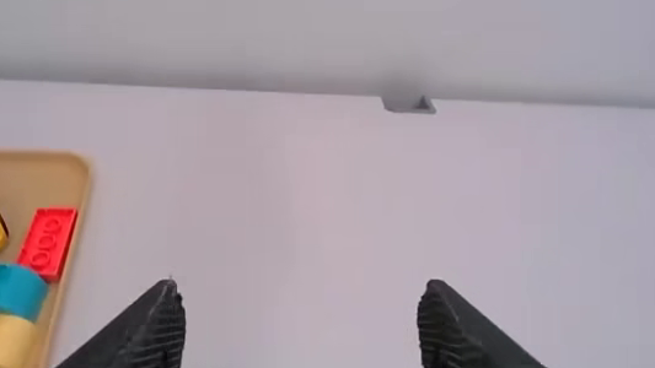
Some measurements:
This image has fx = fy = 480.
> How far away from the fingertips is the blue brick @ [12, 291]? A rough figure will do. Spell it out.
twelve inches
> How far ahead of the fingertips is the tan tray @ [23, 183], measured along the gripper's pointing direction? A rough figure will do. Spell it out.
twelve inches
> Please say if the tan tray is on the left or right of the tool.
left
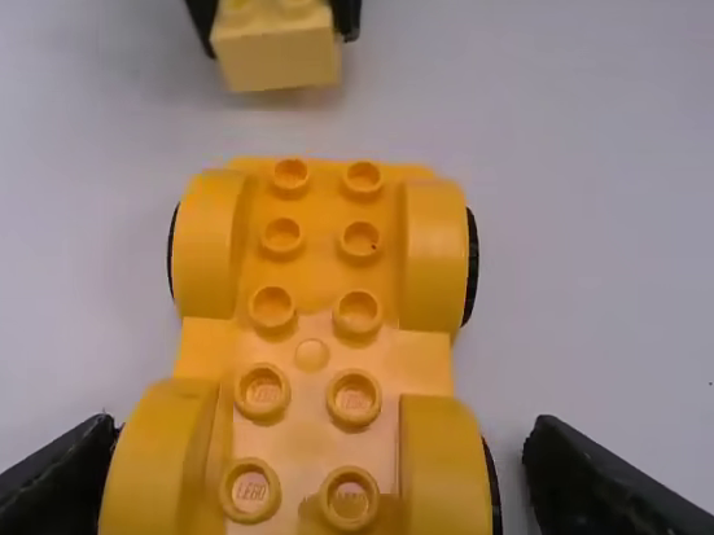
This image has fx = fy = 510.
> How far away from the fingertips is the yellow block @ [275, 39]? A rough figure will do. Spell it out.
four inches
